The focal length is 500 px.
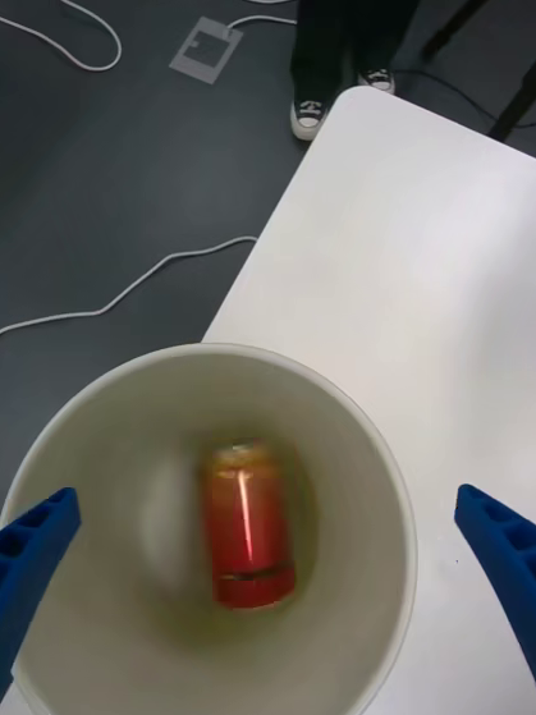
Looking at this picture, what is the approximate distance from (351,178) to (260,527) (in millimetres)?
428

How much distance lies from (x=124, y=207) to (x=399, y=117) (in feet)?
3.106

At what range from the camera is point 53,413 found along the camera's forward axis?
1.213m

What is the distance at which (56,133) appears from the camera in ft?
4.739

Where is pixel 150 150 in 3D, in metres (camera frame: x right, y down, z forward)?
(-0.338, -0.596, 1.443)

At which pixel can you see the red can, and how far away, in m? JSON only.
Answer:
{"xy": [248, 527], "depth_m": 0.348}

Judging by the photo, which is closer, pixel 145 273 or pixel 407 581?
pixel 407 581

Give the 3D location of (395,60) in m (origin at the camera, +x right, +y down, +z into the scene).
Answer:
(0.415, -0.962, 1.615)

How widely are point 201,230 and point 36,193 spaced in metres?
0.469

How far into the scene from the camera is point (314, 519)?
388 mm

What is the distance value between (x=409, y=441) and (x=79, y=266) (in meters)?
1.088

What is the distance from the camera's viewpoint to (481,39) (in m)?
1.653

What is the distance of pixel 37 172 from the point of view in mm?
1405

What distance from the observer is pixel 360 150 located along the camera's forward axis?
61.1 centimetres

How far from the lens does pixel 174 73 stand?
1.528 metres

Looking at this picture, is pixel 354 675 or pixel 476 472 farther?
pixel 476 472

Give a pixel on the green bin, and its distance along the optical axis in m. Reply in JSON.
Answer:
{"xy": [394, 510], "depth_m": 0.264}

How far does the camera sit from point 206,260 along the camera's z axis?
135.1 centimetres

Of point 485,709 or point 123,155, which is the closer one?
point 485,709
